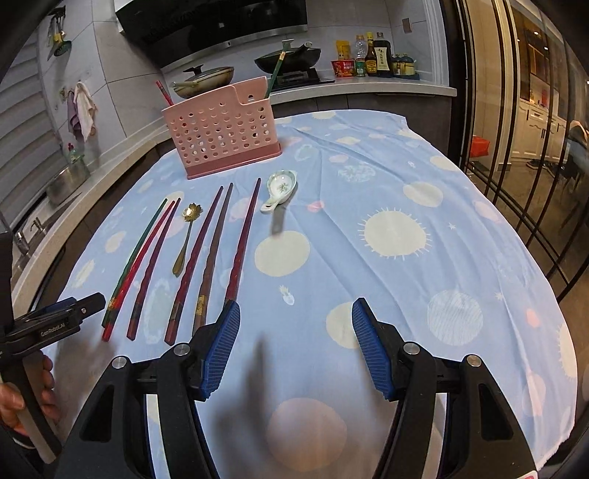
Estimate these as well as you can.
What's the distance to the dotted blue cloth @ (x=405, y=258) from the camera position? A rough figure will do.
around 18 centimetres
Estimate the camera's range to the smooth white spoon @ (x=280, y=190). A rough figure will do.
around 28 centimetres
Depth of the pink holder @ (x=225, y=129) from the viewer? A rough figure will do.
around 33 centimetres
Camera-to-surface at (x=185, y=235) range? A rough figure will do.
around 26 centimetres
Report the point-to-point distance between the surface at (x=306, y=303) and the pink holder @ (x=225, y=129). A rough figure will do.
around 31 centimetres
